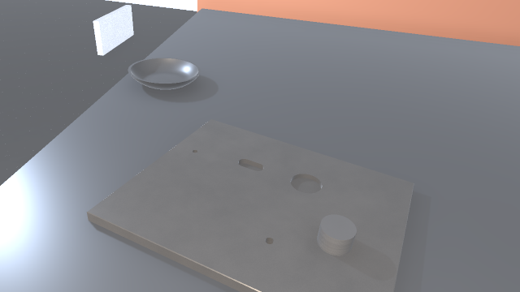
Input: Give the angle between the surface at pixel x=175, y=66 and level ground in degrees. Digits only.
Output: 42
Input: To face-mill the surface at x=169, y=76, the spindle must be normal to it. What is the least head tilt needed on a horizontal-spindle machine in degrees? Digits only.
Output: 89
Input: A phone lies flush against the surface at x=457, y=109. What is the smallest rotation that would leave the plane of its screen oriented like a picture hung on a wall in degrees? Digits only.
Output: 90
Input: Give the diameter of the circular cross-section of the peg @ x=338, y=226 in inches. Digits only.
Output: 1
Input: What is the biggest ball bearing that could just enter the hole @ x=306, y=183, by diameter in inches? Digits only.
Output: 1
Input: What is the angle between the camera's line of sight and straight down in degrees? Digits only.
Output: 58
